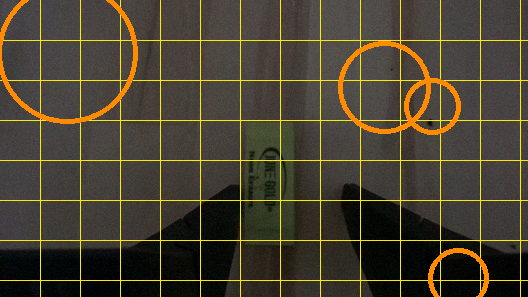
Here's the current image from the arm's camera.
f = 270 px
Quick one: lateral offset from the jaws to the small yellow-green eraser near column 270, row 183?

Left: 0.009 m.

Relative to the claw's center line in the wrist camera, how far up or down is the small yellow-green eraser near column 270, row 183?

Up: 0.007 m.

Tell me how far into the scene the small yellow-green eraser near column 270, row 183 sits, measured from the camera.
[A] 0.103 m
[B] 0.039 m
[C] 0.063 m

A

